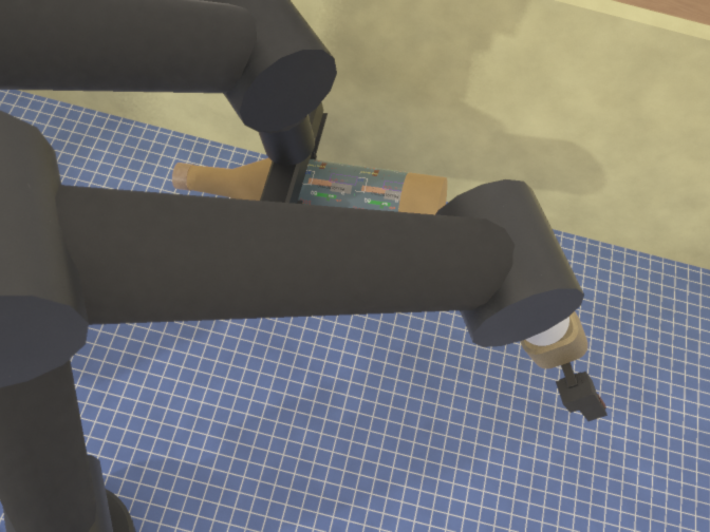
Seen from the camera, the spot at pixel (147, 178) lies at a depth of 1079 millimeters.
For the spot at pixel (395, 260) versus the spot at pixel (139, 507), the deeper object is the spot at pixel (139, 507).
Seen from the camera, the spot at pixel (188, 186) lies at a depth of 958 millimeters.
